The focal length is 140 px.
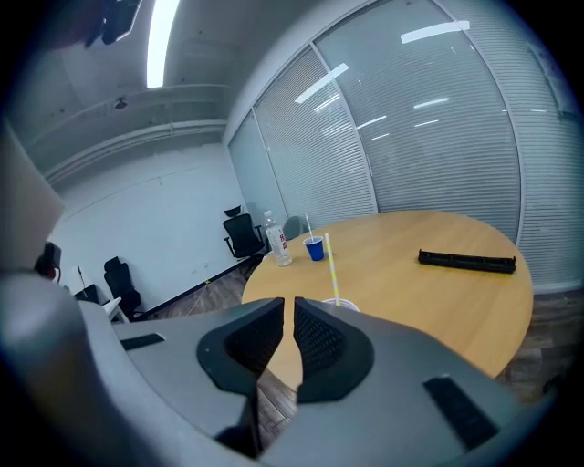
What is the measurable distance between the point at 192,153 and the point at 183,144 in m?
0.28

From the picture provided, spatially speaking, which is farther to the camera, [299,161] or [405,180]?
[299,161]

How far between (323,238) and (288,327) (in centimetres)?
53.7

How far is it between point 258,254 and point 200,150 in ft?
7.86

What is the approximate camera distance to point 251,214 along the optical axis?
2630 mm

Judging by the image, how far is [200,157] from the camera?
2.19 m

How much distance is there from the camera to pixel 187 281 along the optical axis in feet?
6.84

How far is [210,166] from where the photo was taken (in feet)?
7.60

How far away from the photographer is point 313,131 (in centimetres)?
110.1

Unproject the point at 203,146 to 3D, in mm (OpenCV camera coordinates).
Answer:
(-1770, -1682, 2211)

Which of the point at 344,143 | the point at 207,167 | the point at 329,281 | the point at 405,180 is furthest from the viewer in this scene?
the point at 207,167

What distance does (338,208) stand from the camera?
4.072 feet

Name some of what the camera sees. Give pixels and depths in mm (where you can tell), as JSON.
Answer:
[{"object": "long black bar", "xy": [468, 261]}, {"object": "clear water bottle", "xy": [273, 240]}, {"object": "blue cup", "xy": [314, 248], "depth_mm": 498}]

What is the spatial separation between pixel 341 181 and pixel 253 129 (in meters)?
1.52

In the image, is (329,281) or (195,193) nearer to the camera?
(329,281)

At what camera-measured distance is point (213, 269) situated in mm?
2375

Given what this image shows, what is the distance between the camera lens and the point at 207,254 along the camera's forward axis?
2.33 m

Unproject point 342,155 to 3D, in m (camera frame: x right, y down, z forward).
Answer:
(0.410, -0.621, 1.018)
